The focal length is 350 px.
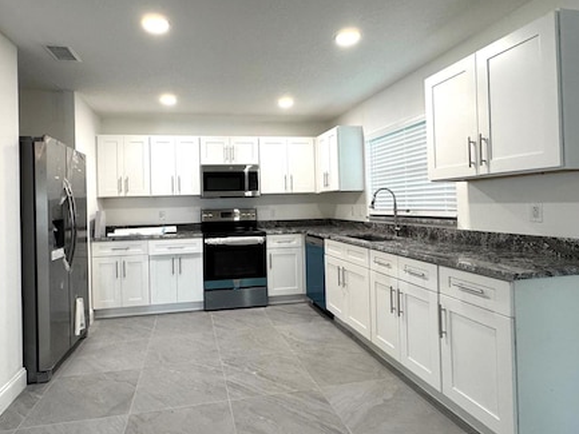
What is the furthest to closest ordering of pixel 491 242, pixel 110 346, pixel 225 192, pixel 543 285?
pixel 225 192 → pixel 110 346 → pixel 491 242 → pixel 543 285

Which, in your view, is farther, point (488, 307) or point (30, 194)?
point (30, 194)

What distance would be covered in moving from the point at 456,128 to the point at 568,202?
28.1 inches

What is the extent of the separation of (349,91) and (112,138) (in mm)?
2806

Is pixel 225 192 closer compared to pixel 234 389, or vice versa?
pixel 234 389

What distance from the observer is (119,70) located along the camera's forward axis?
9.21ft

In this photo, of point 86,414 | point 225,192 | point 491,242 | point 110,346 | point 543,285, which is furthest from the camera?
point 225,192

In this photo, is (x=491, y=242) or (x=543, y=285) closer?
(x=543, y=285)

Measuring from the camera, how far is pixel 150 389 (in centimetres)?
235

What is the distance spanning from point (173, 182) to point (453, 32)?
3.23 m

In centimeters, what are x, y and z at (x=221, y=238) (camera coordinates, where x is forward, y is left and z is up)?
(404, 82, -24)

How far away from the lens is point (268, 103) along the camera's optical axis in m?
4.09

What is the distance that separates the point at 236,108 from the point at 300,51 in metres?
1.75

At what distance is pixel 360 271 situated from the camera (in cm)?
306

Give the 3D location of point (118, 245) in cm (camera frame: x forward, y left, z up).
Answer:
(370, 190, -30)

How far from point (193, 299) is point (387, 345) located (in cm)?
224

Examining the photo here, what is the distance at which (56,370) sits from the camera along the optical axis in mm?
2557

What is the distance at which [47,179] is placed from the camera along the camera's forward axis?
2346mm

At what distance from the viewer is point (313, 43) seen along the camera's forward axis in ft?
8.39

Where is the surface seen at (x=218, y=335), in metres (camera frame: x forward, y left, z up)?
(3.31, 0.69, -1.12)

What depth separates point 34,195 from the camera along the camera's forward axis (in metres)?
2.30

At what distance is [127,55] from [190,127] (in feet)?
6.73

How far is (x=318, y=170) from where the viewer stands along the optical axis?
471 cm
